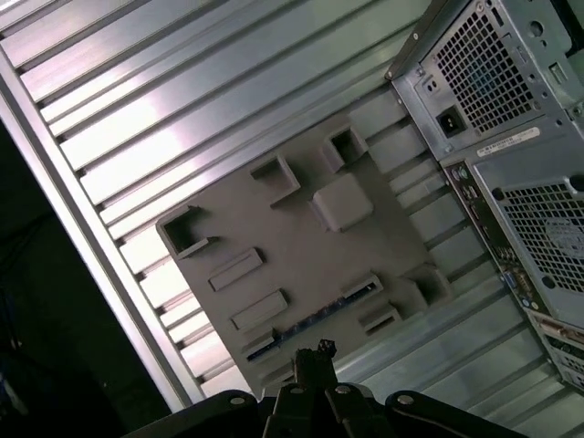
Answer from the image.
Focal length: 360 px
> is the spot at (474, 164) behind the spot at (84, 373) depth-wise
no
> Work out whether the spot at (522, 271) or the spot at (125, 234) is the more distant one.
Seen from the camera, of the spot at (522, 271) and the spot at (125, 234) the further one is the spot at (125, 234).
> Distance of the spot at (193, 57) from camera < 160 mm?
no
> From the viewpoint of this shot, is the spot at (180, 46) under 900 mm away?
yes
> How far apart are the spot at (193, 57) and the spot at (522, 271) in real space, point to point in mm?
Going straight from the spot at (193, 57) to the spot at (522, 271) covers 368 mm.
